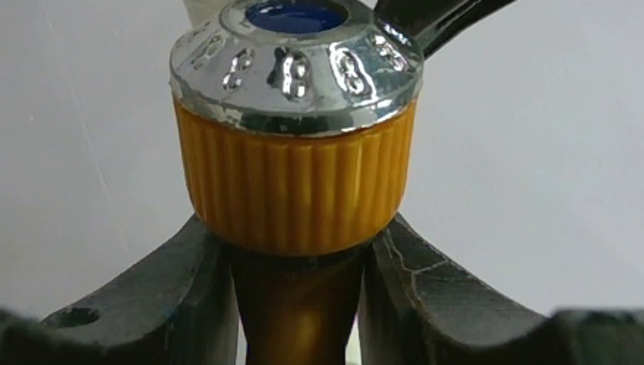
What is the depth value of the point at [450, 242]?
60.4 centimeters.
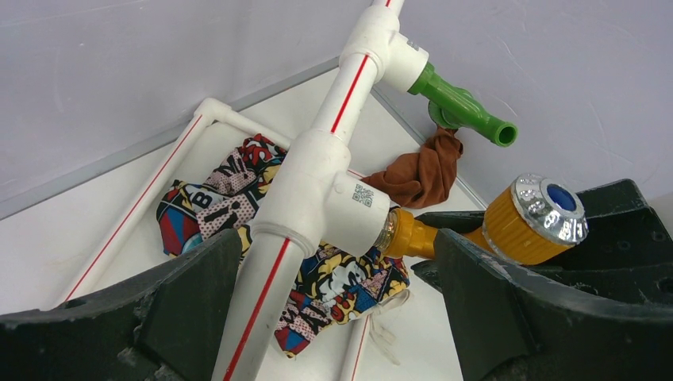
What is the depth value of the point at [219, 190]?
52.3 centimeters.
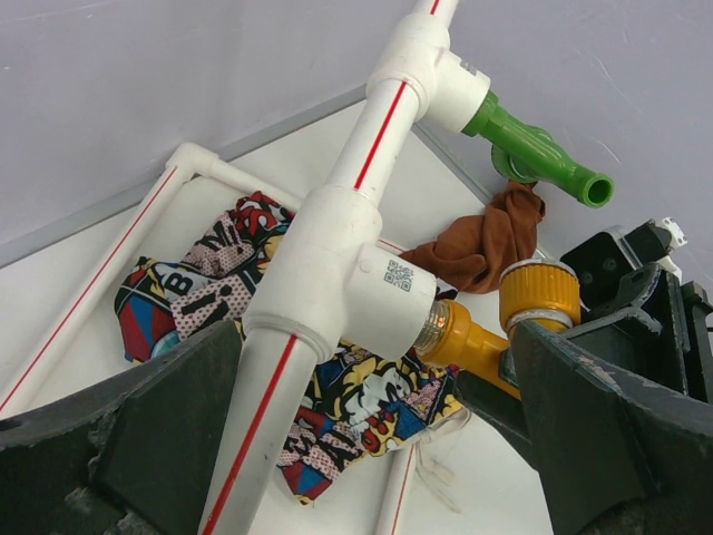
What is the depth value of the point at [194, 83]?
54.5 centimeters.
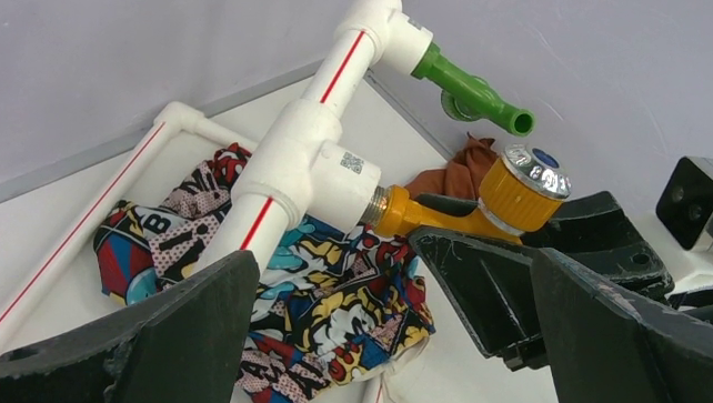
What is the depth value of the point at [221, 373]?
12.2 centimeters.
